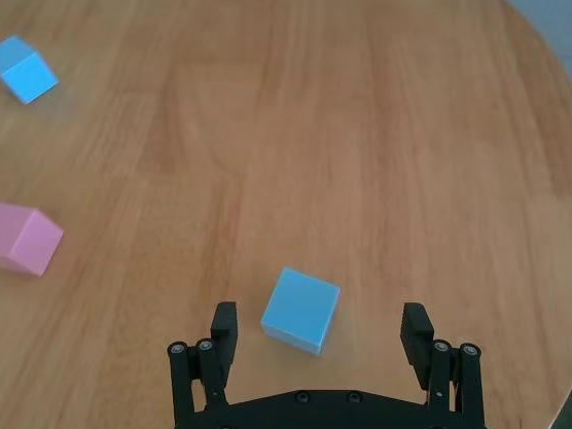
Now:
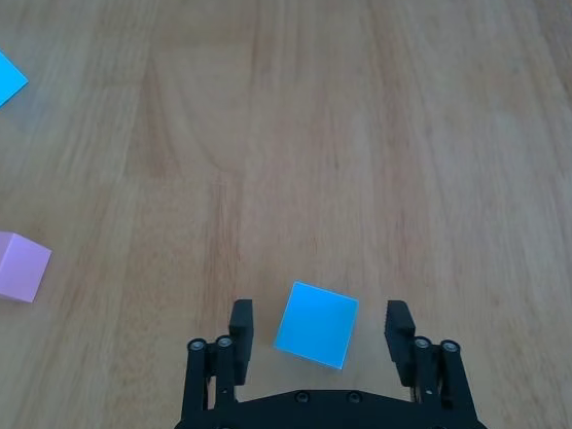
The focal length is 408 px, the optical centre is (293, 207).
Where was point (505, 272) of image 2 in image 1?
[475, 278]
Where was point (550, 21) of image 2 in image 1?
[528, 66]
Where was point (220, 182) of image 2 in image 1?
[224, 182]
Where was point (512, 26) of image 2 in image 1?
[494, 68]
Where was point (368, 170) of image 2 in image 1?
[358, 181]
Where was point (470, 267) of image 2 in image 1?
[444, 272]
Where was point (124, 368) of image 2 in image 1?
[121, 340]
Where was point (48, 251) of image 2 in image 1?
[61, 231]
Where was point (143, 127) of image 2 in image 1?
[158, 129]
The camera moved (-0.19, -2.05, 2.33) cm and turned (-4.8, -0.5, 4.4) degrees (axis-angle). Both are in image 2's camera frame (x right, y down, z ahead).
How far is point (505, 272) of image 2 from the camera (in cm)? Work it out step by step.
In image 1: (475, 278)
Lens distortion: small
Without the rotation = (475, 278) rotated by (4.8, 0.5, -4.4) degrees = (481, 229)
Disparity in y = 229 - 272 = -43 px
Pixels from centre = 229 - 207 = 22 px
Depth = (focal length × move down - pixels from centre × move ahead) / disparity = (408 × (-2.05) - 22 × 2.33) / (-43) = (-836.4 - 51.26) / (-43) = -887.66 / (-43) = 20.6 cm
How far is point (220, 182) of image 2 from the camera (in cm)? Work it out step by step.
In image 1: (224, 182)
Lens distortion: small
Without the rotation = (224, 182) rotated by (4.8, 0.5, -4.4) degrees = (224, 153)
Disparity in y = 153 - 182 = -29 px
Pixels from centre = 153 - 207 = -54 px
Depth = (focal length × move down - pixels from centre × move ahead) / disparity = (408 × (-2.05) - (-54) × 2.33) / (-29) = (-836.4 - (-125.82)) / (-29) = -710.58 / (-29) = 24.5 cm
